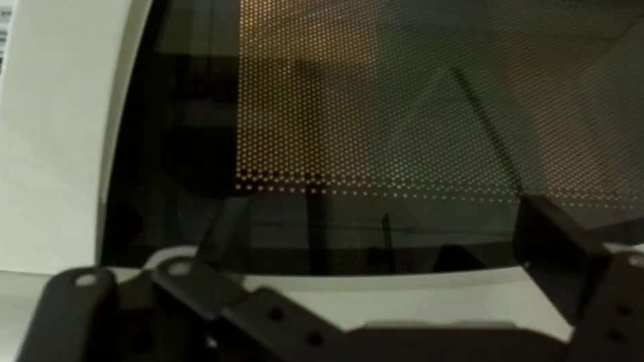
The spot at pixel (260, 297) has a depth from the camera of 3.8 inches.
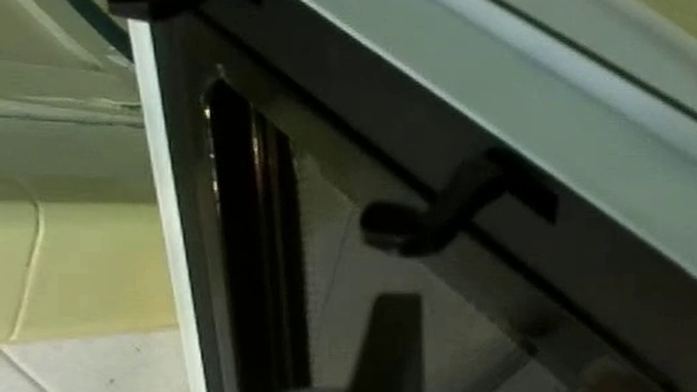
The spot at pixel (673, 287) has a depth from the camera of 6.0 inches.
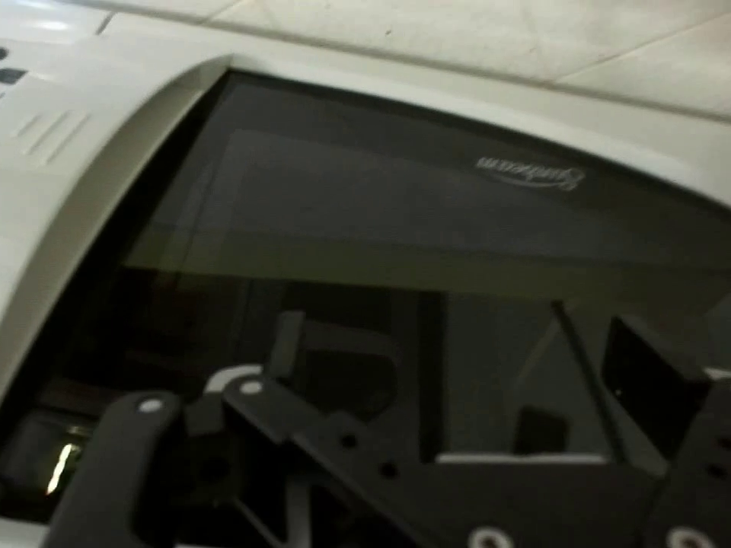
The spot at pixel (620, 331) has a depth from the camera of 6.1 inches.
